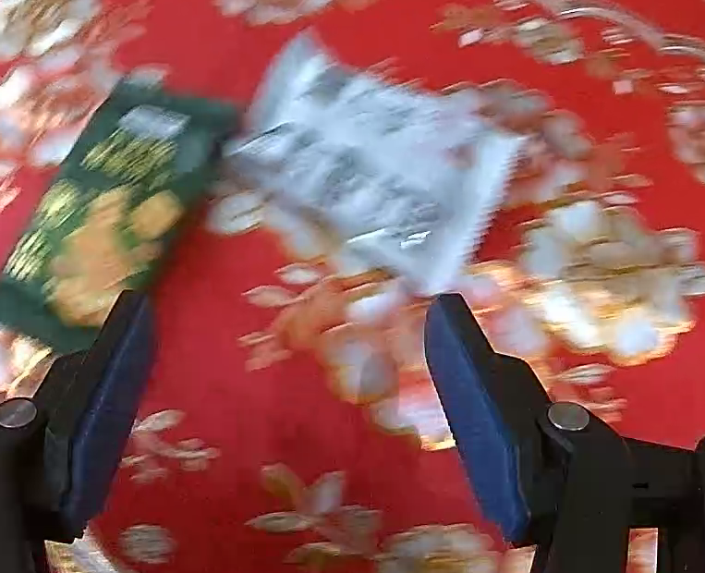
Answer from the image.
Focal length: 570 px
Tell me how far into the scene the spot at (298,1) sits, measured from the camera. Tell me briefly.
20.9cm from the camera.
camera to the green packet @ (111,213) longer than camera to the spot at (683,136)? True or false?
False
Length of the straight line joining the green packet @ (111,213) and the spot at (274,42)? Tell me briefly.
Straight line: 9.4cm.
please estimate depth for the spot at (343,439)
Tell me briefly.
Roughly 14.8cm from the viewpoint.
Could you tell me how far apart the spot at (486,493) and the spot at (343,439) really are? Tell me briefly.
About 6.9cm apart.
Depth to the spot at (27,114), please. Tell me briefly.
Estimated at 17.9cm.
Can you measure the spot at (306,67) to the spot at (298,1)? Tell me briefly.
Just about 6.2cm.
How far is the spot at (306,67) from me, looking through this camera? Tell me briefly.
Estimated at 16.9cm.
